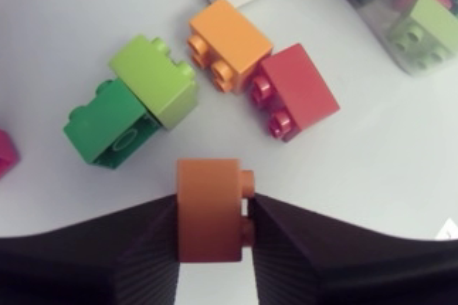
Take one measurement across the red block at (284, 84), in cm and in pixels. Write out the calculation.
True size ≈ 3.1 cm
Edge pixels: (268, 57), (309, 127)
Apparent size = √((309 - 268)² + (127 - 57)²) = 81 px
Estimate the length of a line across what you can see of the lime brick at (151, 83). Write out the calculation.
True size ≈ 2.0 cm
Edge pixels: (138, 97), (174, 61)
Apparent size = √((174 - 138)² + (97 - 61)²) = 51 px
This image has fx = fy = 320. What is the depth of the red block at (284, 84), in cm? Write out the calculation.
Depth = focal length · true size / apparent size = 320 · 3.1 / 81 = 12.2 cm
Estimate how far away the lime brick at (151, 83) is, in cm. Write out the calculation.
Depth = focal length · true size / apparent size = 320 · 2.0 / 51 = 12.5 cm
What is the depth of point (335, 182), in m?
0.143
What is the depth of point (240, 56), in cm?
12.5
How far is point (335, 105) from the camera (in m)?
0.119
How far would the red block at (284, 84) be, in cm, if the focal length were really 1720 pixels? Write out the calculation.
Depth = focal length · true size / apparent size = 1720 · 3.1 / 81 = 65.8 cm
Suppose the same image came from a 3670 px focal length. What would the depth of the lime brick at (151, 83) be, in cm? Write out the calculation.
Depth = focal length · true size / apparent size = 3670 · 2.0 / 51 = 143.9 cm
